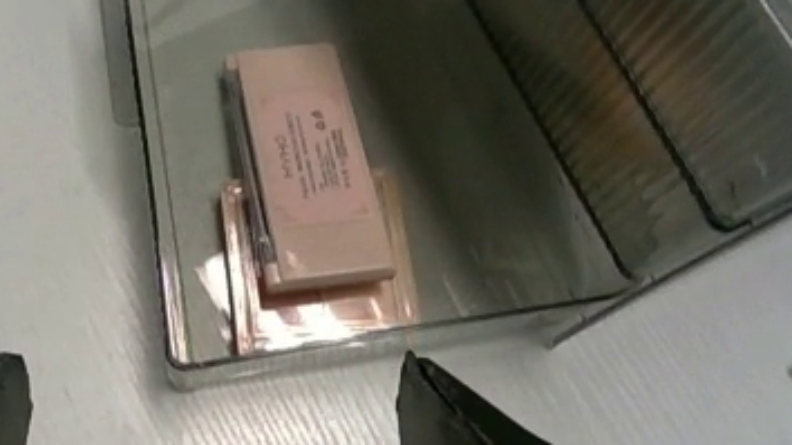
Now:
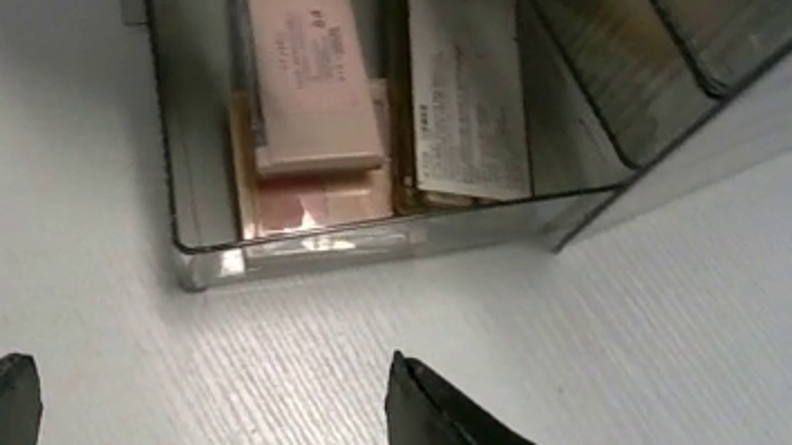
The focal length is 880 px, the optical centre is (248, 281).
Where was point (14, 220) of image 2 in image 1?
[3, 292]
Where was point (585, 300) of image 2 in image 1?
[577, 388]
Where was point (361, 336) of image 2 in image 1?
[353, 421]
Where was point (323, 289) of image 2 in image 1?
[315, 372]
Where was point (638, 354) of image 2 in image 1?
[628, 444]
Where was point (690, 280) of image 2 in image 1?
[681, 368]
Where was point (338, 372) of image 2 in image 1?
out of view
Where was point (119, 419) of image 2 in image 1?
out of view
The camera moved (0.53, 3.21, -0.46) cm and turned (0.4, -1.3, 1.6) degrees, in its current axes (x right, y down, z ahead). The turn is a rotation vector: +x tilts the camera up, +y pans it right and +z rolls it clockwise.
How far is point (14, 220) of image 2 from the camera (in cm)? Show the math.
Match in image 1: (3, 292)
Lens distortion: small
Without the rotation = (3, 292) rotated by (-0.4, 1.3, -1.6) degrees = (25, 305)
Disparity in y = 305 − 220 = 85 px
Pixels from centre = 305 − 281 = 24 px
Depth = (focal length × move down − pixels from centre × move ahead) / disparity = (880 × 3.21 − 24 × (-0.46)) / 85 = (2824.8 − (-11.04)) / 85 = 2835.84 / 85 = 33.4 cm
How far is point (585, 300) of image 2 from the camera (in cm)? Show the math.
Match in image 1: (577, 388)
Lens distortion: small
Without the rotation = (577, 388) rotated by (-0.4, 1.3, -1.6) degrees = (603, 386)
Disparity in y = 386 − 300 = 86 px
Pixels from centre = 386 − 281 = 105 px
Depth = (focal length × move down − pixels from centre × move ahead) / disparity = (880 × 3.21 − 105 × (-0.46)) / 86 = (2824.8 − (-48.3)) / 86 = 2873.1 / 86 = 33.4 cm
